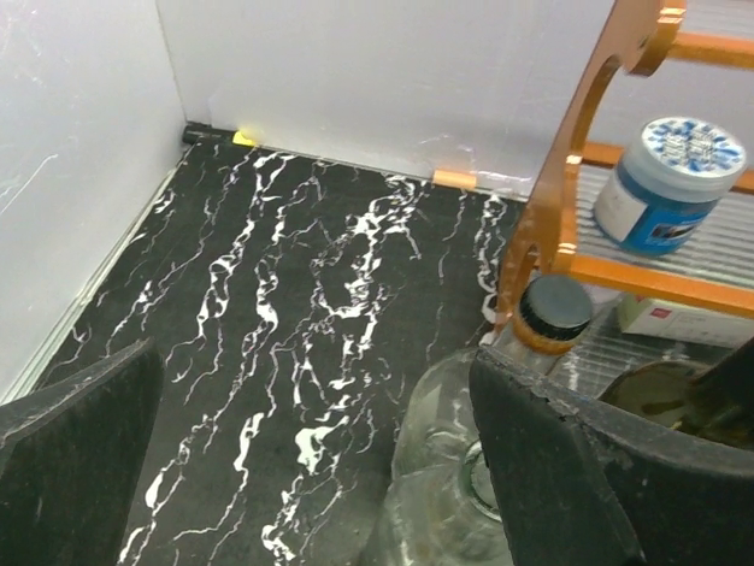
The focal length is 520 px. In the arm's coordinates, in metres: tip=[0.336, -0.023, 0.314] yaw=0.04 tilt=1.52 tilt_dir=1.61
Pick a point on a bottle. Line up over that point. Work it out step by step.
Bottle: at (718, 402)
Where the gripper would land: (310, 557)
Gap right in the image: about 0.168 m
Gap up in the image: about 0.017 m
Image right, in the arm's axes = (cos(yaw), sin(yaw)) = (cos(0.04), sin(0.04)) = (0.999, 0.040)
Image up, in the arm's axes = (-sin(yaw), cos(yaw)) = (-0.040, 0.999)
Move = gap right * image right + gap up * image up = 0.168 * (0.999, 0.040) + 0.017 * (-0.040, 0.999) = (0.167, 0.024) m
Target = tip + move = (0.336, -0.023) + (0.167, 0.024) = (0.503, 0.001) m
Length of the move = sqrt(0.167^2 + 0.024^2) = 0.169 m
Lined up to begin with (within 0.02 m)? 0.169 >= 0.02, so no
